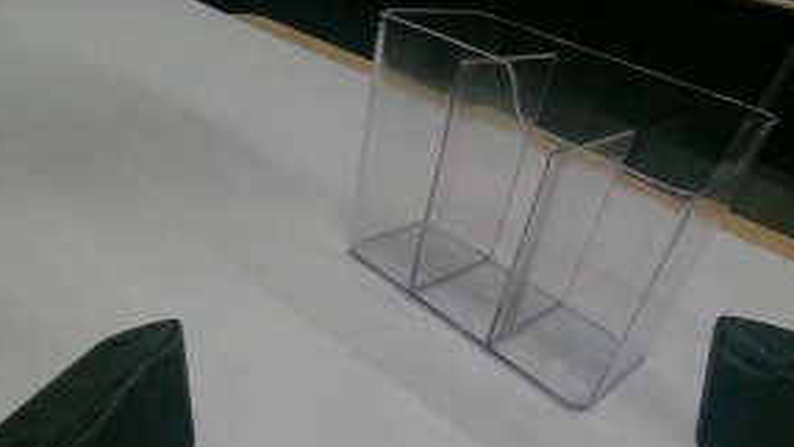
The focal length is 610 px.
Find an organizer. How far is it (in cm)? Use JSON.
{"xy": [556, 162], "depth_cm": 18.3}
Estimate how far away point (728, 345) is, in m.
0.082
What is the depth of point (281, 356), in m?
0.211
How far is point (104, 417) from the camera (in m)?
0.068
